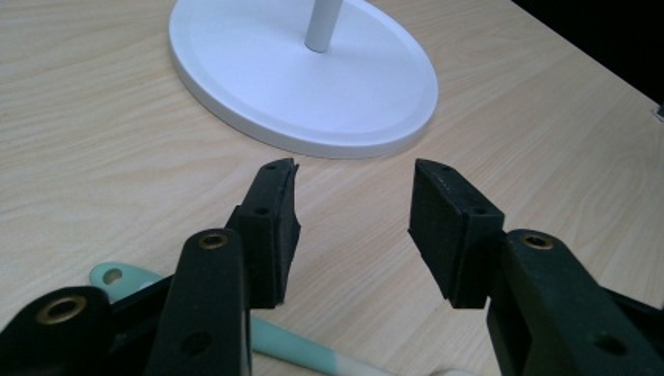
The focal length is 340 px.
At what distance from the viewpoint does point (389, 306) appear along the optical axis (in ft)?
0.553

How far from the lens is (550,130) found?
31.5 cm

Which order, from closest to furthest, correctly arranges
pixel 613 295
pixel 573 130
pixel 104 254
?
1. pixel 613 295
2. pixel 104 254
3. pixel 573 130

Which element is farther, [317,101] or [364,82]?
[364,82]

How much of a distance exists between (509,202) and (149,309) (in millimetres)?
237

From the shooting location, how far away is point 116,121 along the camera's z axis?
0.608 ft

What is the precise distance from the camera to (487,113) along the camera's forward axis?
29.9 cm

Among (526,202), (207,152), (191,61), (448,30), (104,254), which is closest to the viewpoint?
(104,254)

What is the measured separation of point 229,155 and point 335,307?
4.00 inches

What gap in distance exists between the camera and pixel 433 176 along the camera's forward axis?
9.7 centimetres

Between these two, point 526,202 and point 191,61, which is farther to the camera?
point 526,202

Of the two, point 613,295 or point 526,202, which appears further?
point 526,202

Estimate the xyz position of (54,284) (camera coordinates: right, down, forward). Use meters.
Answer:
(-0.110, 0.039, 0.134)

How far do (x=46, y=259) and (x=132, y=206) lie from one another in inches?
1.49

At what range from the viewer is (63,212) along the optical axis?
15.0cm

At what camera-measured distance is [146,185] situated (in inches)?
6.64

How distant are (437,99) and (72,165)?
0.258m

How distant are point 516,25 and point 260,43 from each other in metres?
0.375

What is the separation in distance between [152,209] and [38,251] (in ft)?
0.148

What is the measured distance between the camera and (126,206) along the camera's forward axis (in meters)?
0.160

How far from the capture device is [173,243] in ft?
0.512

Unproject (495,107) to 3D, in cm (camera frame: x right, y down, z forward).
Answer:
(15.2, -7.3, 30.9)

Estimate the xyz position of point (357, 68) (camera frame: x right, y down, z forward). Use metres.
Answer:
(0.021, -0.092, 0.261)
